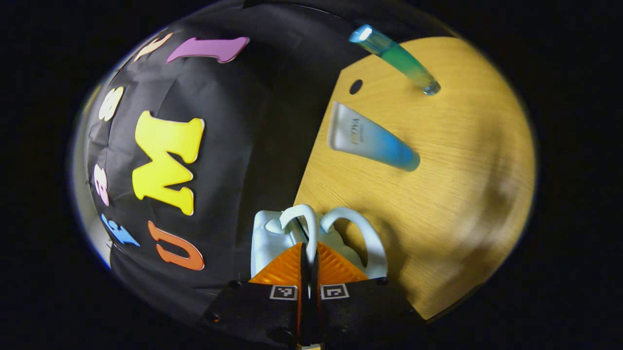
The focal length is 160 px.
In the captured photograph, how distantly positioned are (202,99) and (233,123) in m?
0.143

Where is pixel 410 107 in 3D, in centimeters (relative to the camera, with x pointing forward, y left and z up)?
(19.3, -16.6, 13.2)

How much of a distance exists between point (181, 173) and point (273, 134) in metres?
0.318

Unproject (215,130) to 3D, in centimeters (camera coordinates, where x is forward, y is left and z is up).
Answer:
(35.1, 26.2, 14.5)

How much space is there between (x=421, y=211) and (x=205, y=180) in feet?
1.651

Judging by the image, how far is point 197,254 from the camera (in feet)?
1.409

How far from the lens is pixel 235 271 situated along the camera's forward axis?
0.499 m

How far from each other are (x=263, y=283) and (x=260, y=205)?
413mm

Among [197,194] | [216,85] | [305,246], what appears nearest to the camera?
[305,246]

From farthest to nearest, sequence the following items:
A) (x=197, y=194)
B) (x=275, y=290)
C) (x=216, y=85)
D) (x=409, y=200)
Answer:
(x=197, y=194) → (x=216, y=85) → (x=409, y=200) → (x=275, y=290)

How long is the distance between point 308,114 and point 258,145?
0.182 meters

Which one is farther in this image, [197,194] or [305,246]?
[197,194]

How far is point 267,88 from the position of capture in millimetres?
360

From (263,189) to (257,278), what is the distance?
0.392 m

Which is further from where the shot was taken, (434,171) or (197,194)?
(197,194)

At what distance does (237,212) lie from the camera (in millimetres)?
438

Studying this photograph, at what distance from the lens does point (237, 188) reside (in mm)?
417

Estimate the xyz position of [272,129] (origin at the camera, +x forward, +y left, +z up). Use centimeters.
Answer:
(40.5, 10.7, 15.2)

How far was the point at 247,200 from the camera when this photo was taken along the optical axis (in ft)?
1.438

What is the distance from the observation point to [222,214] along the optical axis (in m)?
0.423

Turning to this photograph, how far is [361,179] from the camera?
27.0cm

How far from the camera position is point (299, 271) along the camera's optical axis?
0.280ft

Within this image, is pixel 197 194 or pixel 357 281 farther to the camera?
pixel 197 194
